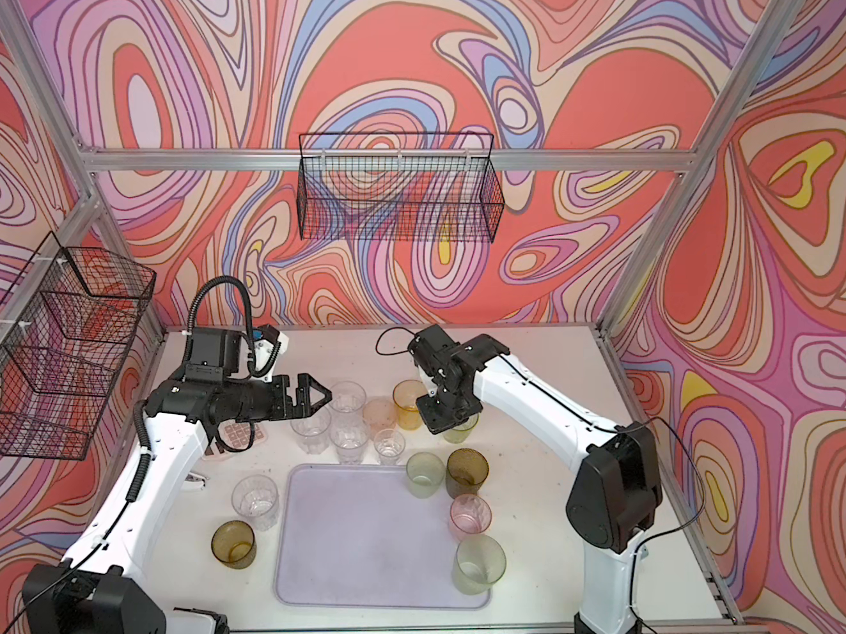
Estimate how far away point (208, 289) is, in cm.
60.9
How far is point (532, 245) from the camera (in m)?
1.09
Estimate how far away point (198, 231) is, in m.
1.05
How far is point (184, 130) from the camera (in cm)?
89.0
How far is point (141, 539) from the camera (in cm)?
44.0
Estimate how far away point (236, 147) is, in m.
0.92
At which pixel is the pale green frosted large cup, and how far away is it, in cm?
(479, 561), 83.7 cm
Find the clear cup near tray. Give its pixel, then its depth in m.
(256, 497), 0.916 m
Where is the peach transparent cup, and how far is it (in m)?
(379, 413), 1.006 m
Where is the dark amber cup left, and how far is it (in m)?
(234, 544), 0.857 m
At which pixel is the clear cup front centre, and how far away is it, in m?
(349, 433), 1.005 m
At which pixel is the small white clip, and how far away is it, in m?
(195, 482), 0.935 m
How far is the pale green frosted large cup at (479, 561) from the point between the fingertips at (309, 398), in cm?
42.2
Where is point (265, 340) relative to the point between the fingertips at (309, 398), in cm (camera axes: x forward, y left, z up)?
-7.5, 5.8, 9.2
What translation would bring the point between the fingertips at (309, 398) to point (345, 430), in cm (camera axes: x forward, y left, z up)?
21.1, -5.2, -7.9
